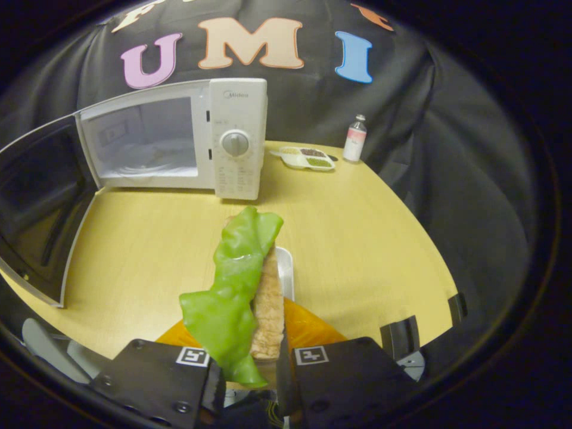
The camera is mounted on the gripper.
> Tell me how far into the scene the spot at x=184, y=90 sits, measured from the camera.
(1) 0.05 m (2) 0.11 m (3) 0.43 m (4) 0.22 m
4
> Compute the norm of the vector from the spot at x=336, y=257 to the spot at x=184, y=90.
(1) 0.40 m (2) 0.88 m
1
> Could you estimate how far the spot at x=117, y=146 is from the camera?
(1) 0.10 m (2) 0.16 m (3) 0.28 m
3
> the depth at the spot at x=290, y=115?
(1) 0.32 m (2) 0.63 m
2
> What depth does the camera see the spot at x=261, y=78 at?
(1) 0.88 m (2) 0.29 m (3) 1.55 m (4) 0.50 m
4
